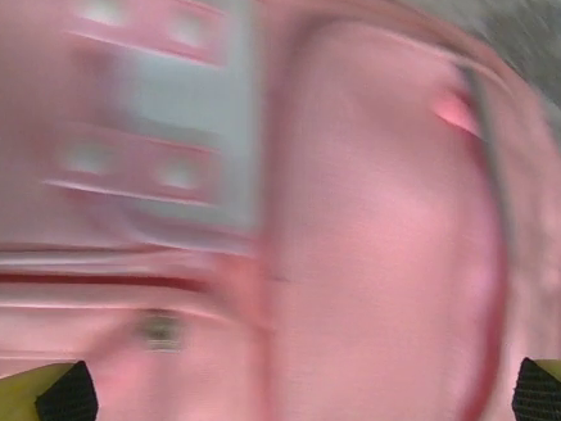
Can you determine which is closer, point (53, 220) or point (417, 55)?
point (53, 220)

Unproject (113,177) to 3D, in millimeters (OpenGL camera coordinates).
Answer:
(-61, 12, -183)

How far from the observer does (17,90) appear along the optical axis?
7.05 inches

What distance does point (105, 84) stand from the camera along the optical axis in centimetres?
18.8

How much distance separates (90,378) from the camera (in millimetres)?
96

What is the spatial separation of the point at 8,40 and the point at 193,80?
2.62 inches

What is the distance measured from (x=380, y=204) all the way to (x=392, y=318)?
4.9 cm

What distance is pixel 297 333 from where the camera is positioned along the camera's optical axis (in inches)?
7.68

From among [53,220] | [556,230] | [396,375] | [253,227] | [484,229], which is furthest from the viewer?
[556,230]

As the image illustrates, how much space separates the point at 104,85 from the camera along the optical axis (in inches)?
7.40

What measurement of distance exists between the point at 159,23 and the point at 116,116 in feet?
0.139

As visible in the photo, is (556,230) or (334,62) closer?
(334,62)

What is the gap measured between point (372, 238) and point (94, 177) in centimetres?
11.1

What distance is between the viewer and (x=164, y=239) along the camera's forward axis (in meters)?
0.184

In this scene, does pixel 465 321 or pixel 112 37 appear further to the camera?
pixel 465 321

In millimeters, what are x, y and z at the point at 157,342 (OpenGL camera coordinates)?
(-43, -46, -178)

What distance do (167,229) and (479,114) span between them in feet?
0.523

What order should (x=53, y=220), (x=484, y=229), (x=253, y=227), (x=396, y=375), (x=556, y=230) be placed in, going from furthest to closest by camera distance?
1. (x=556, y=230)
2. (x=484, y=229)
3. (x=396, y=375)
4. (x=253, y=227)
5. (x=53, y=220)

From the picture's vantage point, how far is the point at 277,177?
0.200m

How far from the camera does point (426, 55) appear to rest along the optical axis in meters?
0.228

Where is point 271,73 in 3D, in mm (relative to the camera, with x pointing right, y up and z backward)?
(-4, 56, -206)

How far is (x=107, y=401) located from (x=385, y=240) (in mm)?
122

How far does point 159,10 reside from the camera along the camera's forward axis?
199 millimetres
